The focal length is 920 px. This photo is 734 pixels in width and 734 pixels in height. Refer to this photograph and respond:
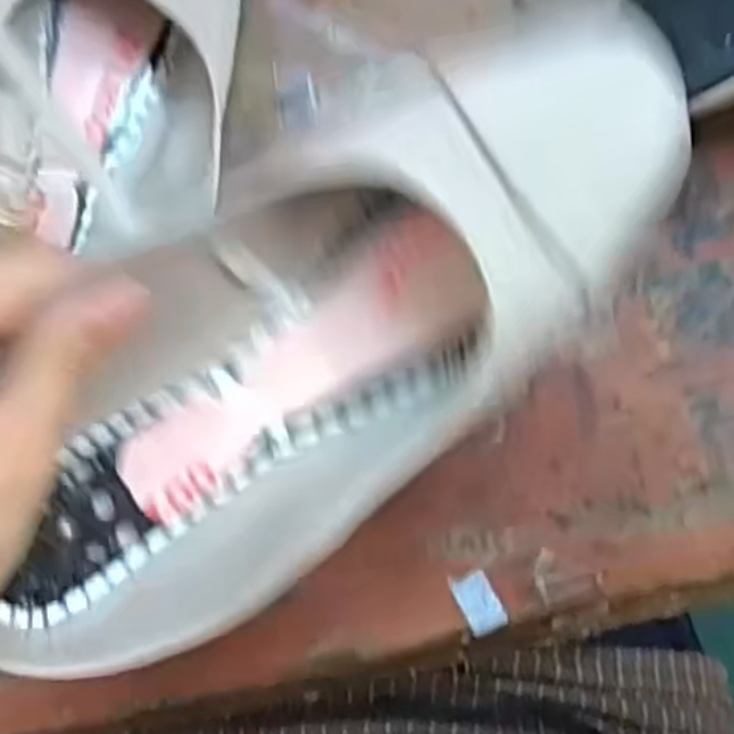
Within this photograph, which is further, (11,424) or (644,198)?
(644,198)

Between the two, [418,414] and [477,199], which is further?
[418,414]

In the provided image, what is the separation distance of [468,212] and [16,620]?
0.573 feet

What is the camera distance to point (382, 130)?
25.1 cm

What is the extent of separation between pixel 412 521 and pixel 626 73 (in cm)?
19.3

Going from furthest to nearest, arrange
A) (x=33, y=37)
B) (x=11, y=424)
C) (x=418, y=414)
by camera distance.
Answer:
(x=33, y=37) → (x=418, y=414) → (x=11, y=424)

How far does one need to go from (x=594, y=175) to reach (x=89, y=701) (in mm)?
277

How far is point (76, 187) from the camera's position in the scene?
1.206 feet

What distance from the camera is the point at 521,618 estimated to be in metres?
0.38

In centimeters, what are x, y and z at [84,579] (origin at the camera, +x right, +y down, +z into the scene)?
(-8.5, 6.4, 27.0)

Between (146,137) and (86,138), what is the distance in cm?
2.5

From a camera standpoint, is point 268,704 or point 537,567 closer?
point 537,567

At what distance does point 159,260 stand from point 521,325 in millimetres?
101

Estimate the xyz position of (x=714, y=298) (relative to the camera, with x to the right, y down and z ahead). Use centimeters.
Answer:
(14.6, -2.8, 40.0)

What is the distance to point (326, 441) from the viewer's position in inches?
11.23

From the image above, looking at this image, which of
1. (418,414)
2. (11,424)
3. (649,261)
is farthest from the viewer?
(649,261)

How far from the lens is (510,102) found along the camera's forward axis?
25.3 centimetres

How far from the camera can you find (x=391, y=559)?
0.38 meters

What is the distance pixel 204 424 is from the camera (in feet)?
0.91

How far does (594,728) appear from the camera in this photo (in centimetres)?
43.7

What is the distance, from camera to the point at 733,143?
40.5cm

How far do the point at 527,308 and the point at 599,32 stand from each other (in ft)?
0.25

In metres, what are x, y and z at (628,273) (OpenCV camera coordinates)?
(0.110, -0.039, 0.398)
